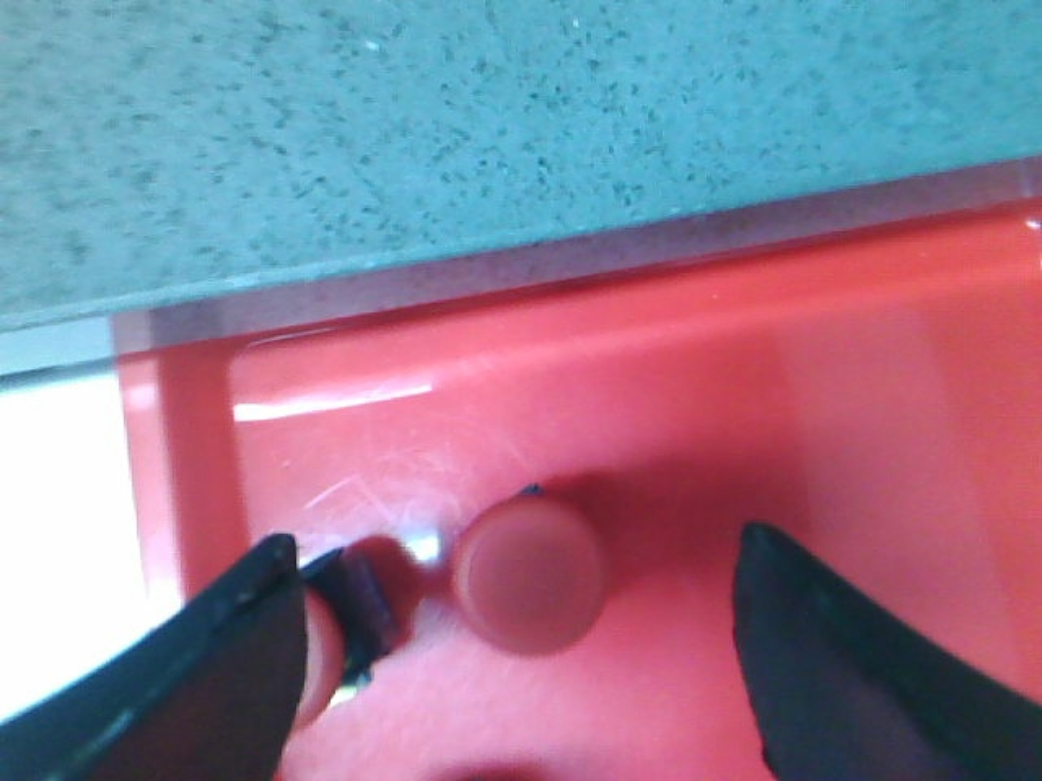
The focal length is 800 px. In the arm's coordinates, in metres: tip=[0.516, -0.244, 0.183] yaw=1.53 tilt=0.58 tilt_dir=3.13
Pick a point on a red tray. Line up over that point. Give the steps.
Red tray: at (837, 389)
Going straight down, the gripper lands at: (542, 576)
Gap right in the image ≈ 0.099 m
Gap up in the image ≈ 0.056 m
Image right, in the arm's axes = (cos(yaw), sin(yaw)) = (cos(1.53), sin(1.53)) = (0.041, 0.999)
Image up, in the arm's axes = (-sin(yaw), cos(yaw)) = (-0.999, 0.041)
Move = gap right * image right + gap up * image up = 0.099 * (0.041, 0.999) + 0.056 * (-0.999, 0.041) = (-0.052, 0.101) m
Target = tip + move = (0.516, -0.244) + (-0.052, 0.101) = (0.464, -0.143) m
Length of the move = sqrt((-0.052)^2 + 0.101^2) = 0.114 m
Lined up to begin with (within 0.02 m)? 0.114 >= 0.02, so no
